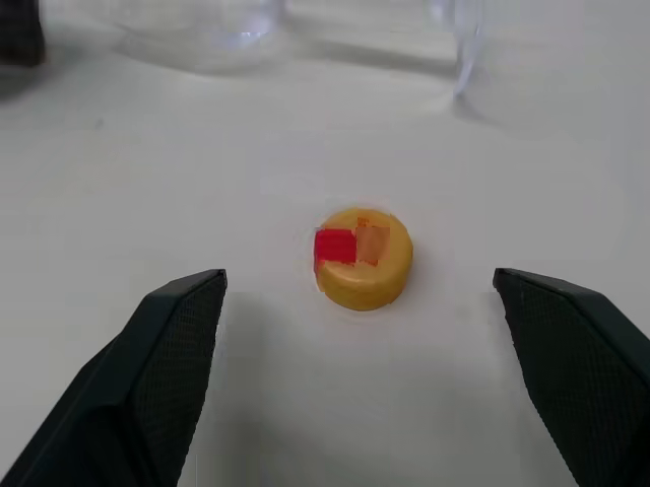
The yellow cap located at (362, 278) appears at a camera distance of 10 cm.
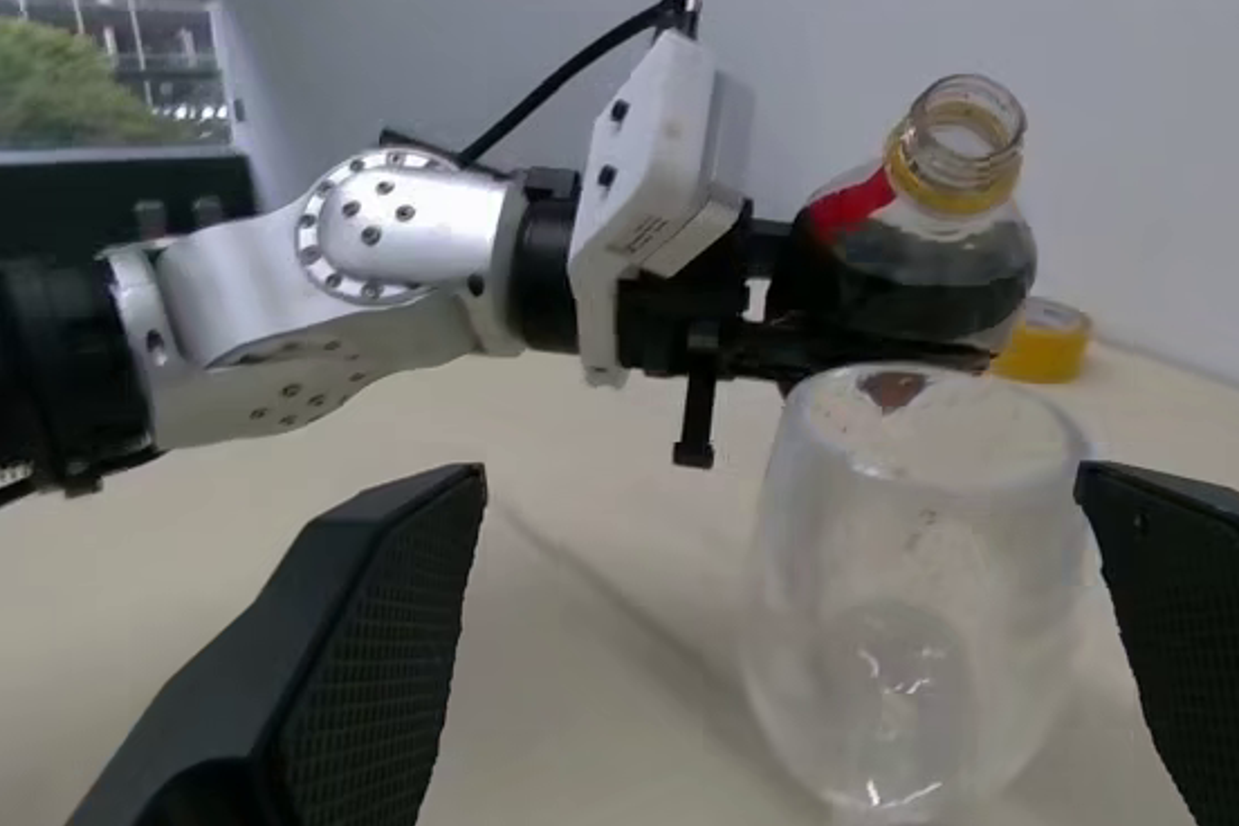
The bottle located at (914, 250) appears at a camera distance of 23 cm.
